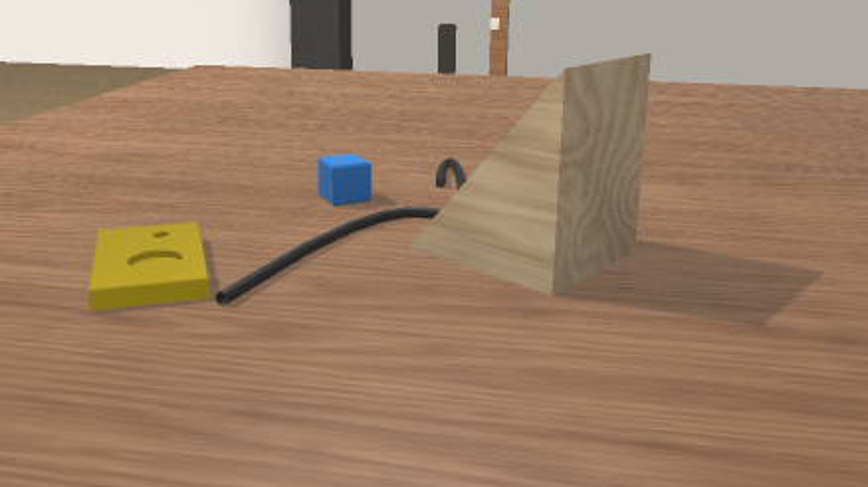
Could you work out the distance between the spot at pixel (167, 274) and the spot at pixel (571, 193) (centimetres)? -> 19 cm
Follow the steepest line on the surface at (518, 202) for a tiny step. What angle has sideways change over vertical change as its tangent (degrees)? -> 0 degrees
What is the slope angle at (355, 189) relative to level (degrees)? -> 90 degrees
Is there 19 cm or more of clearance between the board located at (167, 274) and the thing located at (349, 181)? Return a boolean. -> false
